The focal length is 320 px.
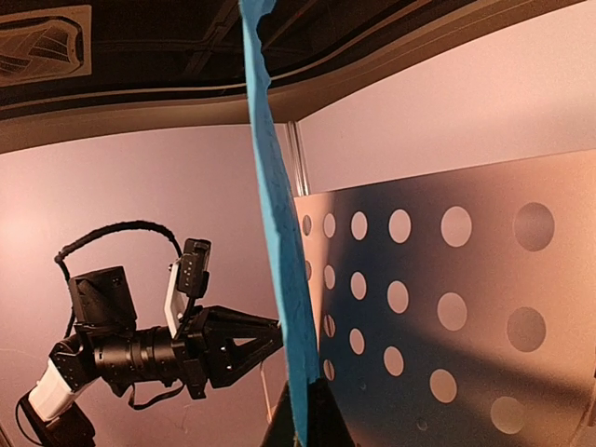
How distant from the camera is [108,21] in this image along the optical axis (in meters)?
1.552

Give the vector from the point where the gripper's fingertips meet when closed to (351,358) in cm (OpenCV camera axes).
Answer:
(3.5, 5.0, 13.1)

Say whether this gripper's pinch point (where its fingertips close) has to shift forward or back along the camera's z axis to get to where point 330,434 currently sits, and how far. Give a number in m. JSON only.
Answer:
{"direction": "back", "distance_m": 0.032}

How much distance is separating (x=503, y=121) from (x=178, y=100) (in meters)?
3.436

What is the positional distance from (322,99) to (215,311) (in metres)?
3.243

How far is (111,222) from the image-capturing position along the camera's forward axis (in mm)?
648

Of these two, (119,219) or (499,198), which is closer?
(499,198)

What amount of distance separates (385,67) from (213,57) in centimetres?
174.2

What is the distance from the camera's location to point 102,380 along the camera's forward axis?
23.88 inches

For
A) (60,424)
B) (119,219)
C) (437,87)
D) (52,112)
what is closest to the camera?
(60,424)

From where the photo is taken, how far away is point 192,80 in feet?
10.002

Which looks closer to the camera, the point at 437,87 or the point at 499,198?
the point at 499,198

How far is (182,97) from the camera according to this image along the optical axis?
3.113 meters

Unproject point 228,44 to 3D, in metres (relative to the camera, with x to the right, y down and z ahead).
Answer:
(-0.721, -1.721, 2.693)

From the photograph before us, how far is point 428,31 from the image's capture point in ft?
7.141

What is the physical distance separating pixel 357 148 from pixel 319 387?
70.1cm

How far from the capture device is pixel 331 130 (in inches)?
31.91

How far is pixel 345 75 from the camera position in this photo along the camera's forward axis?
9.751 feet

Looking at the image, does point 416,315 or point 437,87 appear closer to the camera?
point 416,315

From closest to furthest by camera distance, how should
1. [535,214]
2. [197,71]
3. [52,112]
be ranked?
1. [535,214]
2. [52,112]
3. [197,71]

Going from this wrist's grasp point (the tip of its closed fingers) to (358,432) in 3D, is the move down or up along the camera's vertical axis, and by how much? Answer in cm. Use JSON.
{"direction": "down", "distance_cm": 11.5}

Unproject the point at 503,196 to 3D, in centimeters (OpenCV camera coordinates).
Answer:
(8.8, -1.1, 11.9)

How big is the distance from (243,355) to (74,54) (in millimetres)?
2440

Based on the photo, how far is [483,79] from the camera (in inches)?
17.02

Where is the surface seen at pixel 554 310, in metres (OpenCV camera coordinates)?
(0.100, 0.036, 0.094)

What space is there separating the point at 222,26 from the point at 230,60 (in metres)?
0.757

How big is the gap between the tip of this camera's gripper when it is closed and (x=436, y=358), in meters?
0.094
